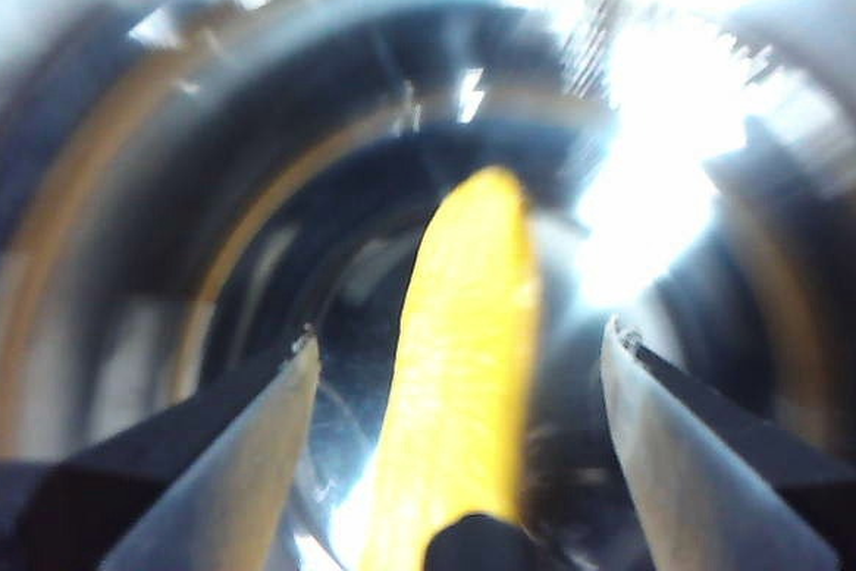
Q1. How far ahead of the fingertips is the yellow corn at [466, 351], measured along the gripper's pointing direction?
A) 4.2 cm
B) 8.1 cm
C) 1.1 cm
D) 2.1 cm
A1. A)

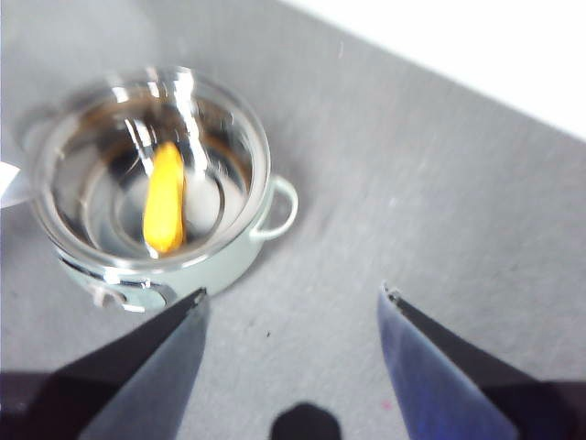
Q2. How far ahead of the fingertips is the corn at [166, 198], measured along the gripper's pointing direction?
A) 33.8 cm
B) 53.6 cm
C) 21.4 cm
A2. A)

